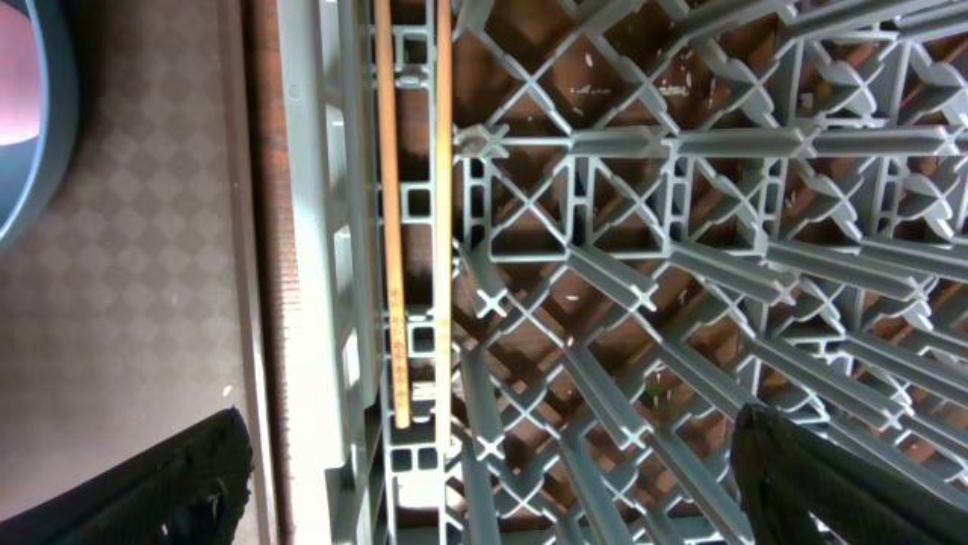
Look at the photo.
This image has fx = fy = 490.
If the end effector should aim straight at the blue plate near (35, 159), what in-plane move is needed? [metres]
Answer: 0.160 to the left; 0.035 up
